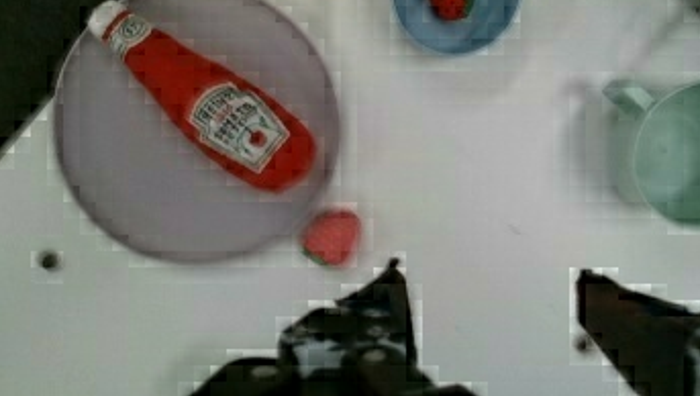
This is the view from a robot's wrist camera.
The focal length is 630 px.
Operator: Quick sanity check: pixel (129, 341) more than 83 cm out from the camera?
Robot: no
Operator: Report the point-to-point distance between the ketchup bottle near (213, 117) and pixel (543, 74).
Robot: 30.2 cm
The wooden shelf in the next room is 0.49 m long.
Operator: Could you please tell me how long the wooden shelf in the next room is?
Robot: 0.49 m
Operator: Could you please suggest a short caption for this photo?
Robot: Tabletop with toy food and dishes
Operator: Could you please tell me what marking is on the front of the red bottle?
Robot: A white label with dark lettering
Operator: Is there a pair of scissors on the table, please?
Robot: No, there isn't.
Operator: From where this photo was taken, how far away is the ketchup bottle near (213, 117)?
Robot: 50.8 cm
